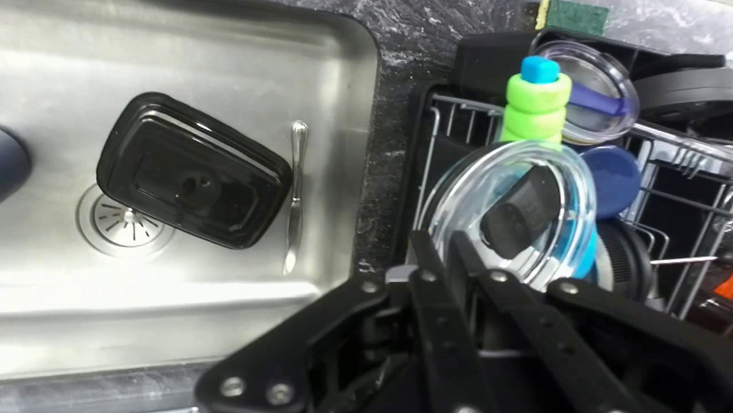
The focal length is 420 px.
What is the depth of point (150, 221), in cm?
56.4
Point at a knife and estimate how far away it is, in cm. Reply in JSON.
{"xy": [295, 194], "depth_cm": 60.1}
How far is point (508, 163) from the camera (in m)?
0.179
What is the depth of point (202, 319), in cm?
60.4
